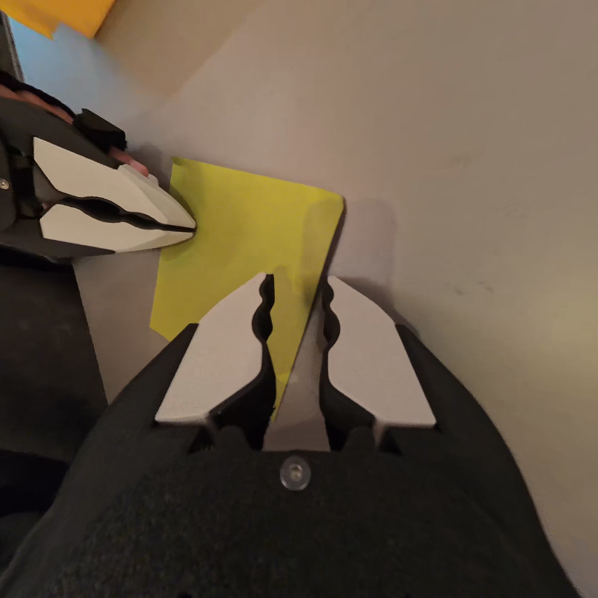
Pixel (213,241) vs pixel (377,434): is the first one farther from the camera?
yes
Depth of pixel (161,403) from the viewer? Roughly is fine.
6 cm
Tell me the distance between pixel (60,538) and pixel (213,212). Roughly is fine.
18 cm
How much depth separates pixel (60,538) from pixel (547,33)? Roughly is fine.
5 cm
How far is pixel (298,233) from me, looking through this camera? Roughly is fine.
15 cm
